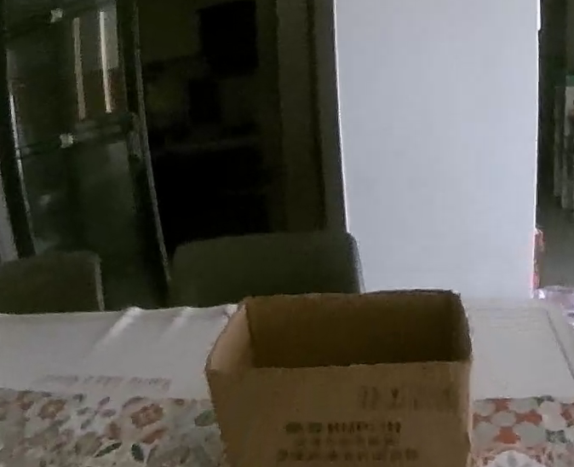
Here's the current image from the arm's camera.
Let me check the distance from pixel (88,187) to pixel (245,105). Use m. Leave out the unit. 0.70
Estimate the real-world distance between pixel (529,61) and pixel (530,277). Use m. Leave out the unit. 0.69
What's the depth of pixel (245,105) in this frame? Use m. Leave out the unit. 1.82
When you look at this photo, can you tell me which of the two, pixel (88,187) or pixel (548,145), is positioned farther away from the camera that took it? pixel (548,145)
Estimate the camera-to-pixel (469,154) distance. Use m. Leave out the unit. 1.49
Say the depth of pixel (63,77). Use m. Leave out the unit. 1.89
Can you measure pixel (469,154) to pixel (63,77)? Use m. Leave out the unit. 1.54
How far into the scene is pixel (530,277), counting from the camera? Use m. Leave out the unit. 1.55
